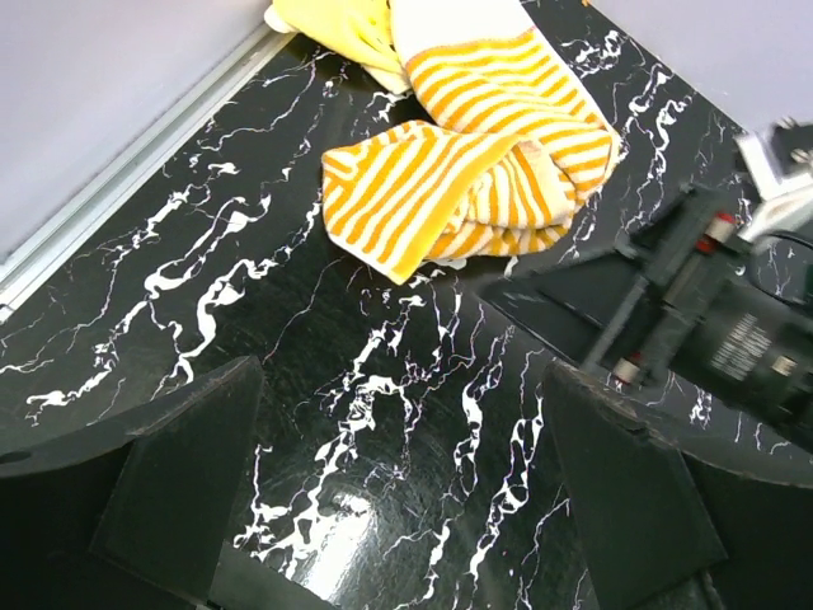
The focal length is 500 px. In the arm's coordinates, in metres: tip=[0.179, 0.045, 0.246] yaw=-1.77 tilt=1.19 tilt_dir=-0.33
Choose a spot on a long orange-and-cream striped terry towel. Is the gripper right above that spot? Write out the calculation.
Long orange-and-cream striped terry towel: pixel (496, 181)
Where the gripper would land: (306, 428)
Gap right in the image ≈ 0.123 m
Gap up in the image ≈ 0.184 m
Image right, in the arm's axes = (cos(yaw), sin(yaw)) = (cos(-1.77), sin(-1.77)) = (-0.198, -0.980)
Image up, in the arm's axes = (-sin(yaw), cos(yaw)) = (0.980, -0.198)
Move = gap right × image right + gap up × image up = 0.123 × (-0.198, -0.980) + 0.184 × (0.980, -0.198) = (0.156, -0.157) m
New position = tip + move = (0.179, 0.045) + (0.156, -0.157) = (0.335, -0.112) m
Length of the move = √(0.156² + (-0.157)²) = 0.221 m
Lined up (within 0.02 m)? 0.221 ≥ 0.02, so no
